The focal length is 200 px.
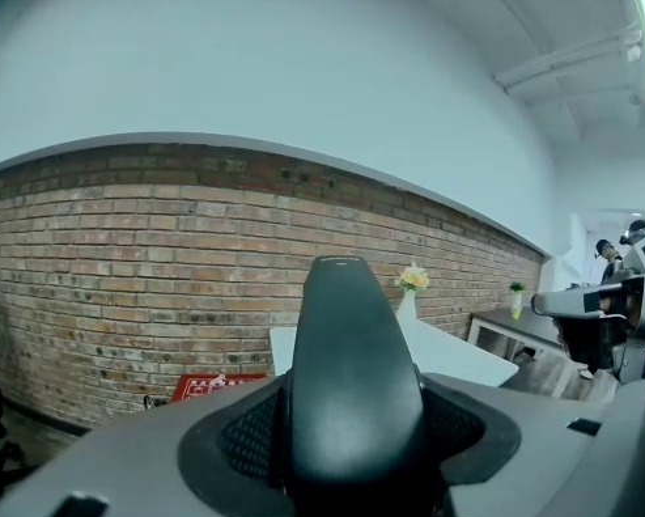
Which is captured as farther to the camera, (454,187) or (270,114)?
(454,187)

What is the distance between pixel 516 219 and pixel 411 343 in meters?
1.409

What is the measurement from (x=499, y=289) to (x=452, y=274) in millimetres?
785

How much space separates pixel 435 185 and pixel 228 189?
2.858 ft

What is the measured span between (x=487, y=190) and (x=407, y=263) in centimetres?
73.5

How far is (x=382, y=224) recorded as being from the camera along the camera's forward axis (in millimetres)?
894

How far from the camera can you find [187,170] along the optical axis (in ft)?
2.100

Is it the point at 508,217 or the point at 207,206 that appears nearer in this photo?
the point at 207,206

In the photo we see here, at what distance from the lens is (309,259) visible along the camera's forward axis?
0.801 m

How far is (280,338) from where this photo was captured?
2.242ft

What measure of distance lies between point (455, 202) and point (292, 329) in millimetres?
1011

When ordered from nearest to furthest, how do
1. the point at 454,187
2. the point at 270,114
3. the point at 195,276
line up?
1. the point at 270,114
2. the point at 195,276
3. the point at 454,187

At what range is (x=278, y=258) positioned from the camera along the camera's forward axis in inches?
30.06

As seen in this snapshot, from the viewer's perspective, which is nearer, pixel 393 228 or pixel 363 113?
pixel 363 113

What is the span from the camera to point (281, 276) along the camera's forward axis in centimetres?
77.1

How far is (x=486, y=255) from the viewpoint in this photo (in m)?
1.192

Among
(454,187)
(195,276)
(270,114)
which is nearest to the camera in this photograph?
(270,114)

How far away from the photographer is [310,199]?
0.787m

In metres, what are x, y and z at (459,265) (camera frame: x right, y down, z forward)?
(0.880, 0.026, 1.094)

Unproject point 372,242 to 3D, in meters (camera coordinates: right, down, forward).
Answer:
(0.226, -0.074, 0.885)

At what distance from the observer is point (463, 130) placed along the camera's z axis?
2.825ft

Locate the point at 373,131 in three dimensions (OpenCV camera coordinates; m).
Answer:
(0.187, -0.504, 0.700)

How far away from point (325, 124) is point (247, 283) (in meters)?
0.639
